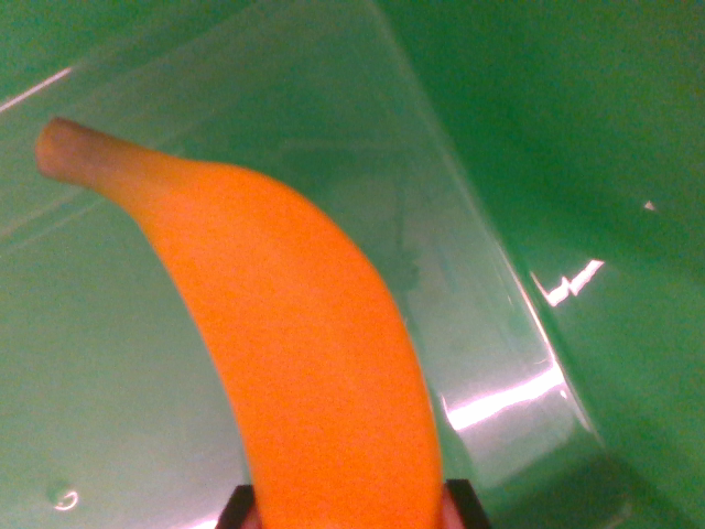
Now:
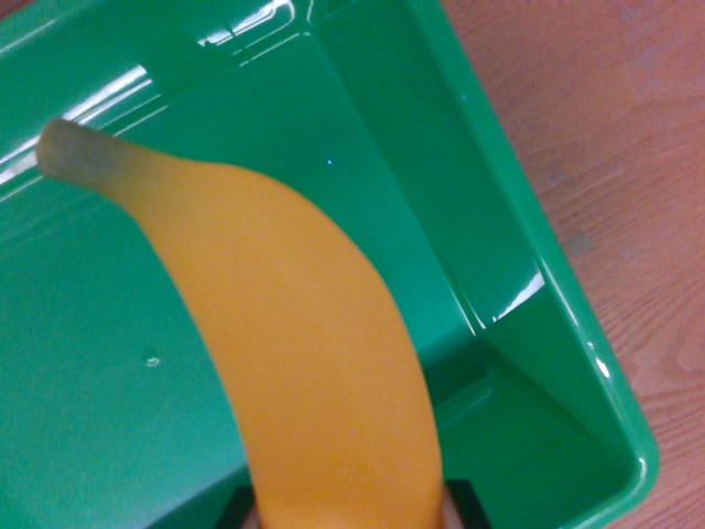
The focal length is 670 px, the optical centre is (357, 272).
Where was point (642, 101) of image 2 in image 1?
out of view
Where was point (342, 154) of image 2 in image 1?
[390, 151]
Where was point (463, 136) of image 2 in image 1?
out of view
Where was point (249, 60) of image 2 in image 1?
out of view
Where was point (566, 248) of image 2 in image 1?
out of view
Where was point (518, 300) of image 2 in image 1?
out of view
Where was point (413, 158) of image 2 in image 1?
[537, 157]
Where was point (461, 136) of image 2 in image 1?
out of view
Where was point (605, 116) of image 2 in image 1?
out of view
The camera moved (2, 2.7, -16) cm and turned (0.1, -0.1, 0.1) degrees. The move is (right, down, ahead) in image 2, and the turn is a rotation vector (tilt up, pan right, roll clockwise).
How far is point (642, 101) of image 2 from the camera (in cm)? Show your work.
Match in image 1: out of view, so can't triangulate
Depth by eye ≈ 40.4 cm
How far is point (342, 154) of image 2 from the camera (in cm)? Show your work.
Match in image 1: (390, 151)
Lens distortion: small
Corrected for the turn = (390, 151) rotated by (-0.1, 0.1, -0.1) degrees = (391, 152)
Parallax in x = 391 - 342 = 49 px
Pixels from centre = 391 - 357 = 34 px
Depth = (focal length · move right - pixels from centre · move ahead) / parallax = (670 · 2 - 34 · (-16)) / 49 = (1340 - (-544)) / 49 = 1884 / 49 = 38.4 cm
